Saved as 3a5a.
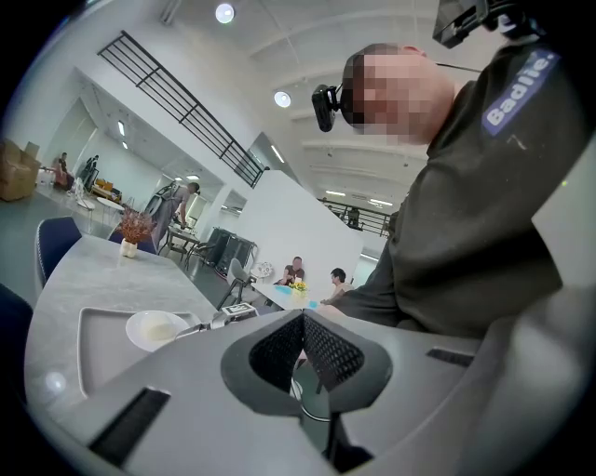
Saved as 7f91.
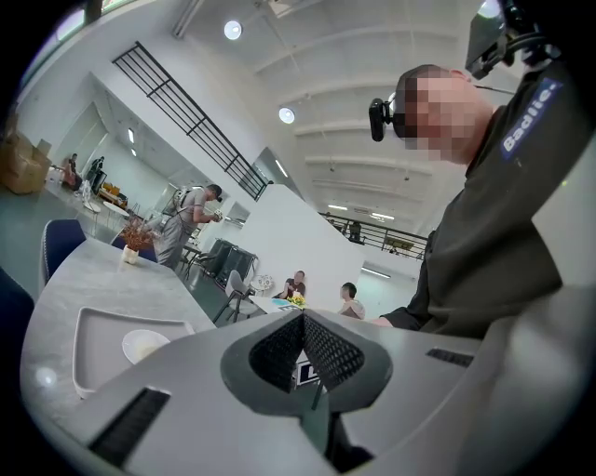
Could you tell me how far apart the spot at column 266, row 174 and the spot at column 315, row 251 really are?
About 3.85 m.
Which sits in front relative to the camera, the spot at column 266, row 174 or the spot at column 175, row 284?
The spot at column 175, row 284, I think.
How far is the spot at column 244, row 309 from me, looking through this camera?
The spot at column 244, row 309 sits about 1.49 m away.
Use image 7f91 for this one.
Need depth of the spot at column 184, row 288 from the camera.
It's about 0.68 m away.
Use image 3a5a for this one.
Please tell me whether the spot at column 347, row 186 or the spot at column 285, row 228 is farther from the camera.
It would be the spot at column 347, row 186.
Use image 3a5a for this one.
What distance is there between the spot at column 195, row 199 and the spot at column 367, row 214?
I get 8.09 m.
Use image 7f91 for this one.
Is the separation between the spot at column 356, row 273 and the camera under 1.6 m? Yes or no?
No.
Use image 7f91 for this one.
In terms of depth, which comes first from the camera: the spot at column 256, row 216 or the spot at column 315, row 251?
The spot at column 315, row 251 is closer to the camera.
